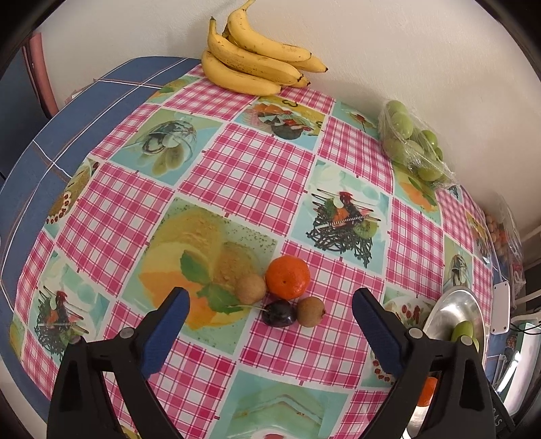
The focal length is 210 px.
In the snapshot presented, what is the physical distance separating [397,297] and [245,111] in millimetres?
322

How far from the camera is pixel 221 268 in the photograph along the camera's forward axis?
17.9 centimetres

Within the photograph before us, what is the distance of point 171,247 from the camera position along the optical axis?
177 mm

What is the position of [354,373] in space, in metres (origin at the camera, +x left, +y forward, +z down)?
(-0.084, 0.151, 0.151)

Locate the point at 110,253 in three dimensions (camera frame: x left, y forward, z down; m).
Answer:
(0.159, 0.160, 0.031)

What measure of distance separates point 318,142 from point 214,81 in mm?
210

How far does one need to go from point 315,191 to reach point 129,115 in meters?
0.307

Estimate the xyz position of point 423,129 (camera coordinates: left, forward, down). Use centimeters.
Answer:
(-27.8, 27.7, -16.9)

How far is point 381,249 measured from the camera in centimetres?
22.1

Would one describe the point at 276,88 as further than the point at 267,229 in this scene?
Yes

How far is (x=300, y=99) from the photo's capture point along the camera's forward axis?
32.9cm

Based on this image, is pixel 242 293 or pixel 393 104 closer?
pixel 242 293

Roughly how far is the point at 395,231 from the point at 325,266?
11.9 cm

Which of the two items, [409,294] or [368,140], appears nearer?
[409,294]

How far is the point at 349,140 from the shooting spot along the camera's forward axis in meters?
0.299

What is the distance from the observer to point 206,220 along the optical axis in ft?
0.639

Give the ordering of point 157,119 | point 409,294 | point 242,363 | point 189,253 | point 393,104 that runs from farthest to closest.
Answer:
point 393,104
point 157,119
point 409,294
point 189,253
point 242,363

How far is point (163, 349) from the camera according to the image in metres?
0.069

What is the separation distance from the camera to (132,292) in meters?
0.150

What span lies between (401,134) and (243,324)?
33.6cm

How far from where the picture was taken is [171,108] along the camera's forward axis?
0.854 ft

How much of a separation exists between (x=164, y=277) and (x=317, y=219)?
164 millimetres

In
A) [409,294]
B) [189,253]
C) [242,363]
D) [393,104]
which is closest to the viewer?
[242,363]
